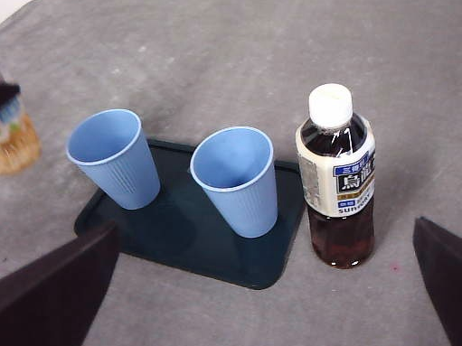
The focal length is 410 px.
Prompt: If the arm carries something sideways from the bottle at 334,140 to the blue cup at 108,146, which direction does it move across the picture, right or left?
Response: left

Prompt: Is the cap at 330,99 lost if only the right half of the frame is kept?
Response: no

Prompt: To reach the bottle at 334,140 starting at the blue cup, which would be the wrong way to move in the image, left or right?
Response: left

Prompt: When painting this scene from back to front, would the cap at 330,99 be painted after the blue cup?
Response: yes

